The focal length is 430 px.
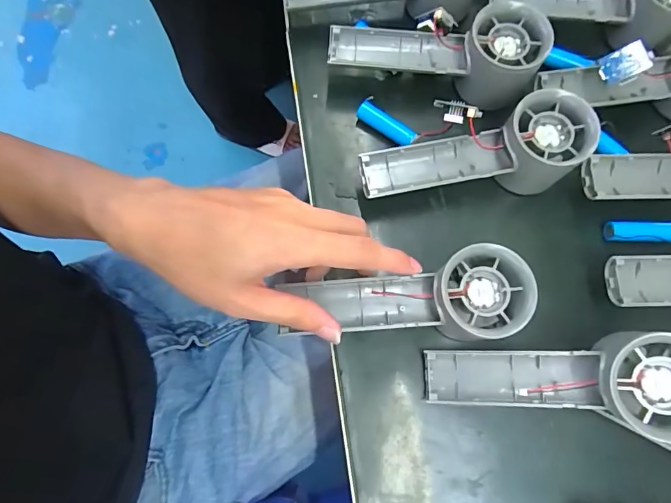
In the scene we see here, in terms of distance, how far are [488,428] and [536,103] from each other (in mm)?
228

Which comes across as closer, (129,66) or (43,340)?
(43,340)

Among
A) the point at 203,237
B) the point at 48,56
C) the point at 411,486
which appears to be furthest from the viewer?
the point at 48,56

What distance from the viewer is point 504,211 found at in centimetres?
34.7

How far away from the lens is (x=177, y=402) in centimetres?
40.3

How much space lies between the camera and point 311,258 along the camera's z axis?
23.1cm

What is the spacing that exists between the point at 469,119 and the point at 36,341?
338mm

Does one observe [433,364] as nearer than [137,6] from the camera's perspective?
Yes

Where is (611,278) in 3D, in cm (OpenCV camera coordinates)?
(18.8, 1.8, 29.0)

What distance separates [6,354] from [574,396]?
0.362 meters

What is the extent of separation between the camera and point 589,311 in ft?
1.014

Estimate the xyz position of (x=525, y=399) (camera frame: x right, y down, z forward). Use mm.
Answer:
(120, 94, 270)

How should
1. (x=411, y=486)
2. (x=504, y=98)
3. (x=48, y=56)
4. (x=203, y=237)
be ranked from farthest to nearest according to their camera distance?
(x=48, y=56), (x=504, y=98), (x=411, y=486), (x=203, y=237)

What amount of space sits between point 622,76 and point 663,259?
5.23 inches

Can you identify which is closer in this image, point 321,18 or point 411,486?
point 411,486

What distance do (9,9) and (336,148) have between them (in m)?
1.332

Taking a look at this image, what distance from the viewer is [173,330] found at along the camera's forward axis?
18.50 inches

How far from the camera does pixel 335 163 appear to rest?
0.338 metres

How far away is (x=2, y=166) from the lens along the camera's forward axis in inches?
12.28

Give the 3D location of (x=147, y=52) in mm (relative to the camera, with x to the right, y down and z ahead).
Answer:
(-514, -545, 1181)

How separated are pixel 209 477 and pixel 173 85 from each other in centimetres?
110.9

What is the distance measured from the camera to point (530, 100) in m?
0.293

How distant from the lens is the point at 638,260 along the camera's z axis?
0.290 meters
